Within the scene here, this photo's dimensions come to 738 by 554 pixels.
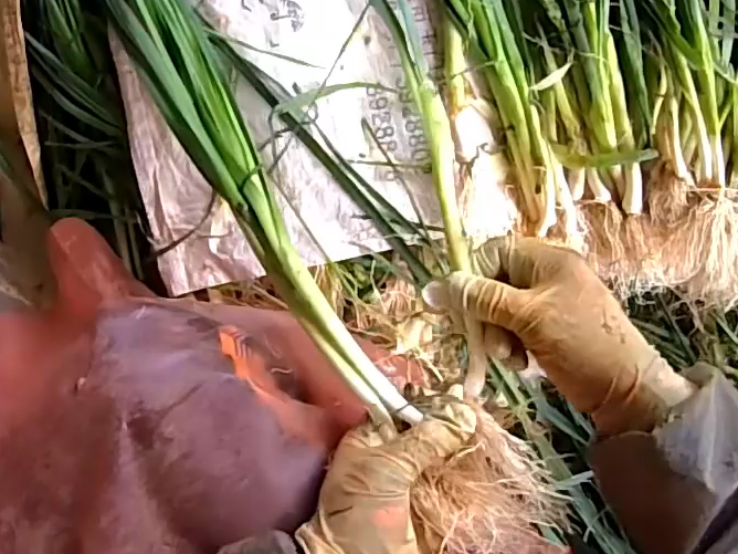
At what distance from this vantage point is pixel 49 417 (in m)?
0.364

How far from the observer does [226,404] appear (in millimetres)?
369

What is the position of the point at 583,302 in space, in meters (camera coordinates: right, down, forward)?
(0.114, 0.013, 0.351)

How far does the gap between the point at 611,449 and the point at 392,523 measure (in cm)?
12.4

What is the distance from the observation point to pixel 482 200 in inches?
22.51

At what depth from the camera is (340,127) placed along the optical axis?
57.6 centimetres

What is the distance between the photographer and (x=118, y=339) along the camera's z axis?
1.215 feet

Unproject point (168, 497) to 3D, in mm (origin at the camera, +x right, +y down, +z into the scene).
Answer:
(-114, 124, 360)

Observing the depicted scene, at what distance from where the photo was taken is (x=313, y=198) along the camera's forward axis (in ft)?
1.898

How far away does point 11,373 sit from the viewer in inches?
17.78

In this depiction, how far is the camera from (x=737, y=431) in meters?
0.324

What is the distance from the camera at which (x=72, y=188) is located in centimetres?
61.6

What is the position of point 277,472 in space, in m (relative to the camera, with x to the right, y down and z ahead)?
(-0.052, 0.111, 0.373)

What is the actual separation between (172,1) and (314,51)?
0.430 feet
